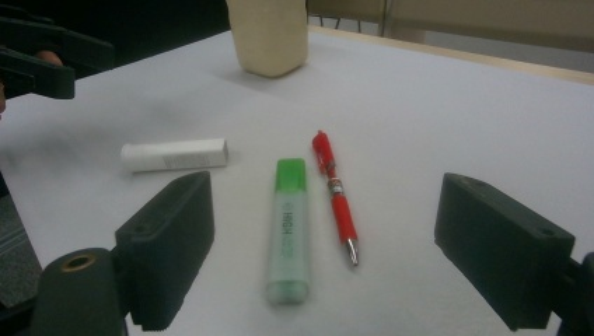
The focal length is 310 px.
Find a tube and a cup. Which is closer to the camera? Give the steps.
Tube: pixel (173, 154), depth ≈ 26.4 cm
Cup: pixel (269, 34), depth ≈ 37.8 cm
Depths: 26.4 < 37.8
Closer: tube
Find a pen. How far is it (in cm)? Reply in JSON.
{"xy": [335, 192], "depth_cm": 22.5}
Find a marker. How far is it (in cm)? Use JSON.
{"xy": [289, 228], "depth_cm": 19.6}
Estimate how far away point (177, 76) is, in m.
0.449
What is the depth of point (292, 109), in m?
0.348
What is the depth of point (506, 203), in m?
0.067
